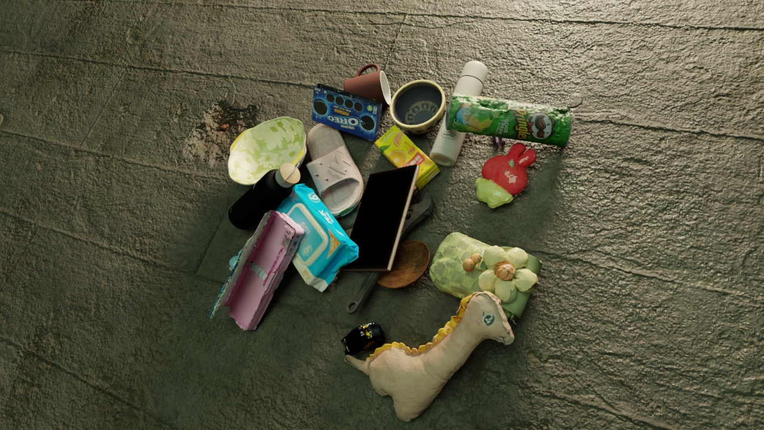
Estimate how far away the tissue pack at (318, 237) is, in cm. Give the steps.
Edges: (281, 202), (338, 272)
Physical size ≈ 17.5 cm
Size in the image = √((338 - 281)² + (272 - 202)²) = 90 px
Focal length ≈ 550 px
Distance = focal length × physical size / size in the image = 550 × 17.5 / 90 = 106.9 cm
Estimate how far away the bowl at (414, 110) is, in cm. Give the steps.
Edges: (389, 107), (445, 107)
Physical size ≈ 11.5 cm
Size in the image = 445 - 389 = 56 px
Distance = focal length × physical size / size in the image = 550 × 11.5 / 56 = 112.9 cm
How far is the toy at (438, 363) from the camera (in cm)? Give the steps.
Edges: (373, 388), (508, 321)
Physical size ≈ 24.1 cm
Size in the image = √((508 - 373)² + (388 - 321)²) = 151 px
Distance = focal length × physical size / size in the image = 550 × 24.1 / 151 = 87.8 cm
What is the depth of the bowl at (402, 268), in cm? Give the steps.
Edges: (422, 241), (392, 289)
Physical size ≈ 10.1 cm
Size in the image = √((422 - 392)² + (289 - 241)²) = 57 px
Distance = focal length × physical size / size in the image = 550 × 10.1 / 57 = 97.5 cm
